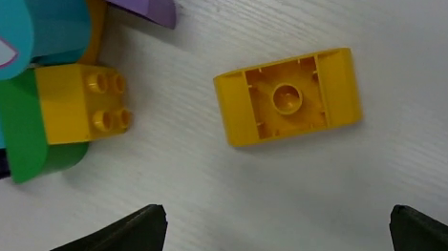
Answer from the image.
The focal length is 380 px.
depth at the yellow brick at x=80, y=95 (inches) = 6
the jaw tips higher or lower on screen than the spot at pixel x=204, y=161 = lower
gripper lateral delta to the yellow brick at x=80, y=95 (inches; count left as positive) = 3
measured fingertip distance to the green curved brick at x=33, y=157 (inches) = 4
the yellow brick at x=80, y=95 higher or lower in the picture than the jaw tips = higher
